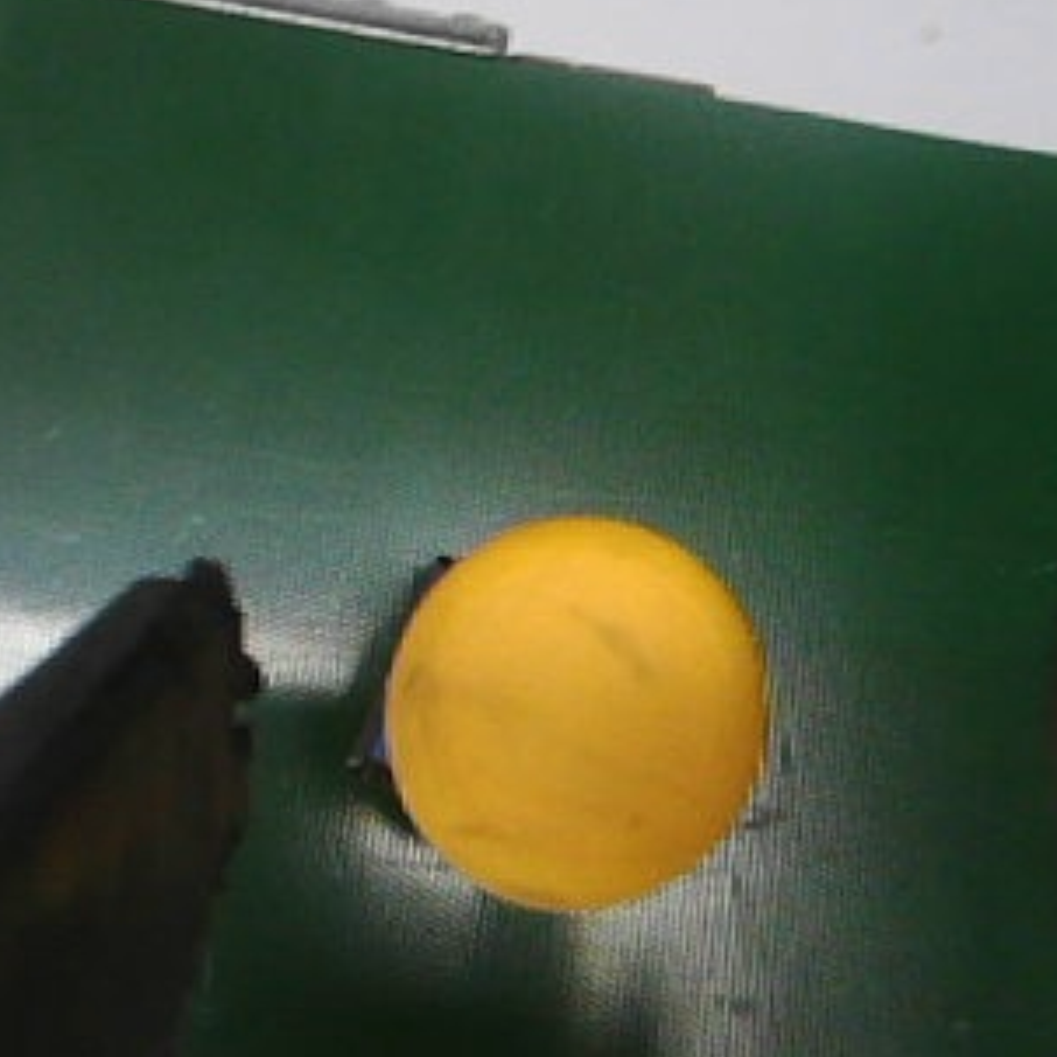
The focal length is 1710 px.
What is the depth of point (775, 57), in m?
0.339
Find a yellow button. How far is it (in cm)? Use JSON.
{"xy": [575, 705], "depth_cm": 16.0}
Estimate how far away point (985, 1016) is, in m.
0.238
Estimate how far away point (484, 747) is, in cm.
15.9
